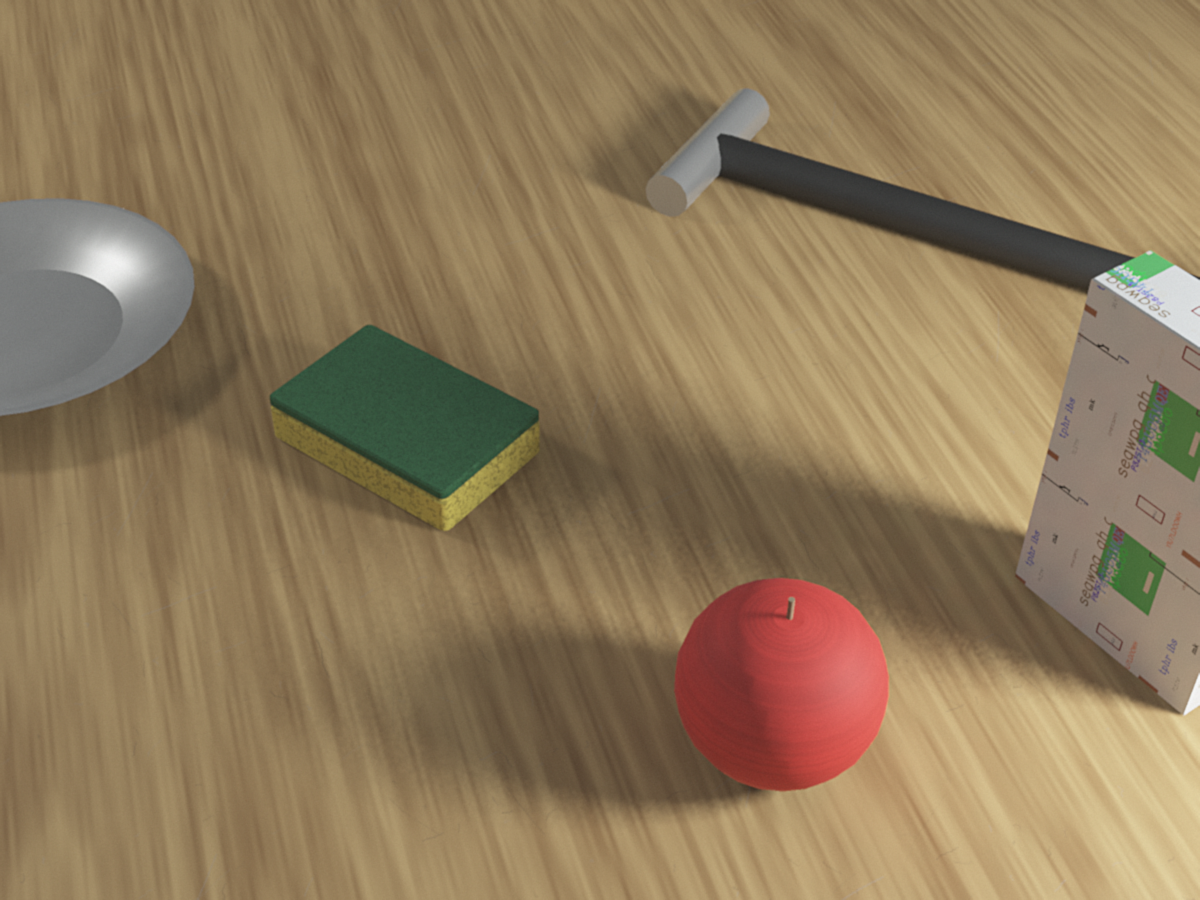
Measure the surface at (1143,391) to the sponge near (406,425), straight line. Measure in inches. roughly 13.2 inches
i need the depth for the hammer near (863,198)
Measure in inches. roughly 37.8 inches
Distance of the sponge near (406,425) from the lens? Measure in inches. roughly 31.6 inches
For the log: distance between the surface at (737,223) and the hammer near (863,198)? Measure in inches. roughly 2.9 inches
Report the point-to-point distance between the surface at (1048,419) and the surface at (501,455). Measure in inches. roughly 10.9 inches
